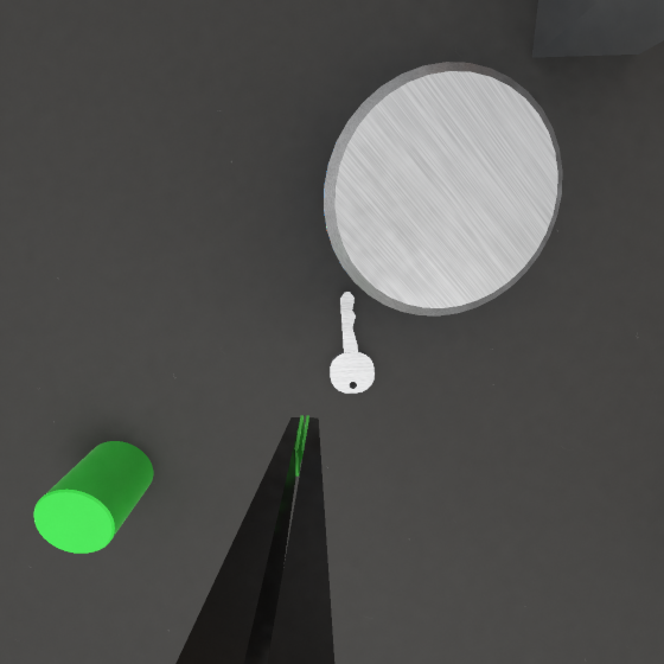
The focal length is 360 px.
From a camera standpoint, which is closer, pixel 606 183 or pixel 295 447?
pixel 295 447

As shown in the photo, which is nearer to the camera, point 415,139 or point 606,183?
point 415,139

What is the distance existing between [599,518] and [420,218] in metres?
0.21

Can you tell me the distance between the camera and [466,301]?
13.4cm

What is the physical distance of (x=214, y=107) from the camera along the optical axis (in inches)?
5.76

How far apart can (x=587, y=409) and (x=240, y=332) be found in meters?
0.18

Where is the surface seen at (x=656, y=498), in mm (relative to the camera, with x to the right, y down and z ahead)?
(184, 95, 202)

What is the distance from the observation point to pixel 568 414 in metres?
0.19

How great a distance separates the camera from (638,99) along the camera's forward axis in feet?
0.48

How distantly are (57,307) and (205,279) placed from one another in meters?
0.07

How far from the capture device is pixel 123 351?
0.18 meters

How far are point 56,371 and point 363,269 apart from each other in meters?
0.17

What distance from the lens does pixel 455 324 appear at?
17.3 cm

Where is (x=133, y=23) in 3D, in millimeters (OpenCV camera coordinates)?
(-77, -120, 138)

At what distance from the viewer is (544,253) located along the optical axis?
0.16 metres

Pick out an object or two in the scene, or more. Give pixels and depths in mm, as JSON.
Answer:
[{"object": "key", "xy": [351, 357], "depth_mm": 174}, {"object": "can", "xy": [442, 189], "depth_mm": 123}, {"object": "cylinder", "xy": [94, 498], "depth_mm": 157}]

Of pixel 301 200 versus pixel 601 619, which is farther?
pixel 601 619

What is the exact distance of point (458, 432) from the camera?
7.48 inches
